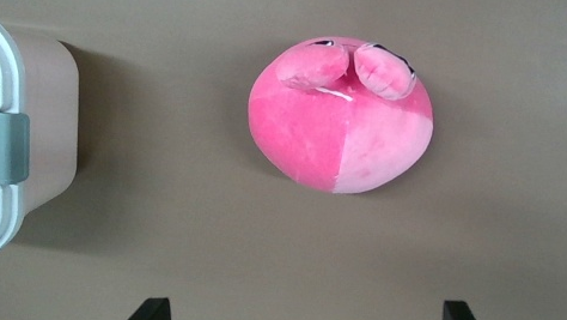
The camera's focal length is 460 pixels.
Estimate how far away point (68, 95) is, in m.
0.50
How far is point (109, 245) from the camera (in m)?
0.59
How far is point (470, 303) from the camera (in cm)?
58.6
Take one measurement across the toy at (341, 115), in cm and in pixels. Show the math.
True span ≈ 18.2 cm
Endpoints: (249, 115), (432, 115)
Span in pixels = 432 - 249 = 183 px
